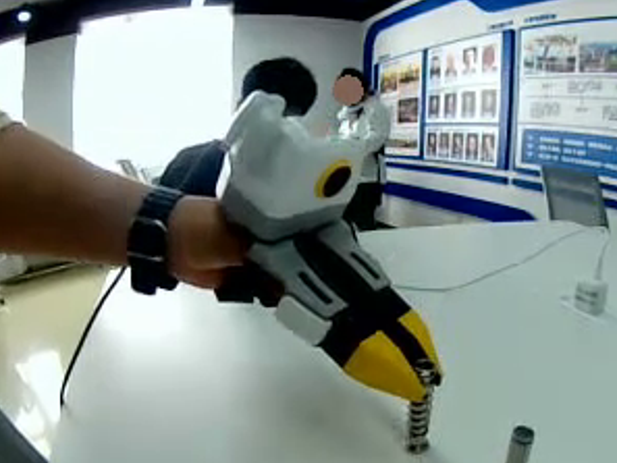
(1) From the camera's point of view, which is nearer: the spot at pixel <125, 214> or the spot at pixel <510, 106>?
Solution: The spot at pixel <125, 214>.
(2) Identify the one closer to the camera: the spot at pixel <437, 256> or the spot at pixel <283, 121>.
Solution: The spot at pixel <283, 121>.
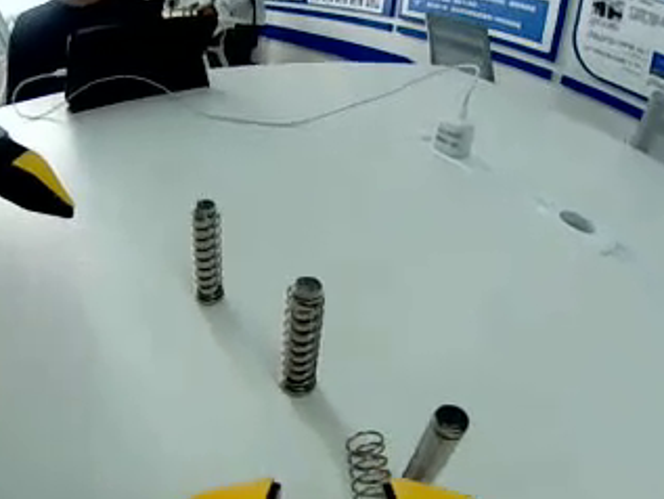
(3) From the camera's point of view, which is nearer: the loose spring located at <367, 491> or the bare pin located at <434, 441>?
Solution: The bare pin.
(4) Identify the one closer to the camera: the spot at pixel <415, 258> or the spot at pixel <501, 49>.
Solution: The spot at pixel <415, 258>.
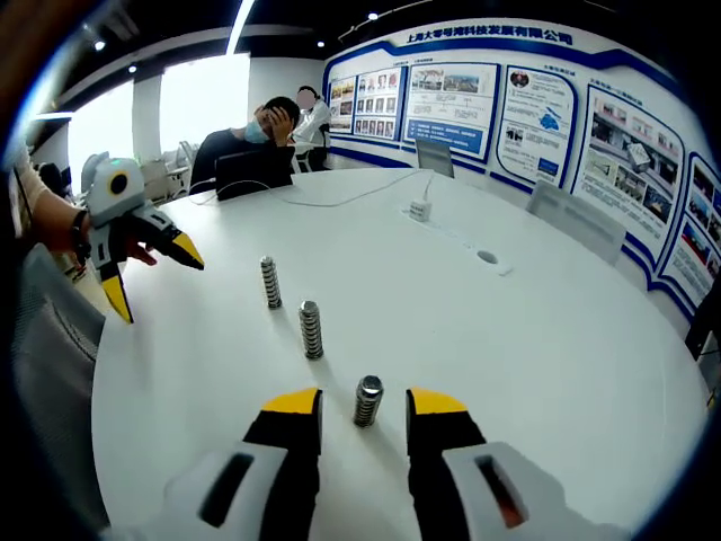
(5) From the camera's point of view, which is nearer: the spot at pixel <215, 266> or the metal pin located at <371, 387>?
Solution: The metal pin located at <371, 387>.
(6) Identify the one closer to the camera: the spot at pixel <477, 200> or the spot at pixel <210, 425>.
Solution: The spot at pixel <210, 425>.
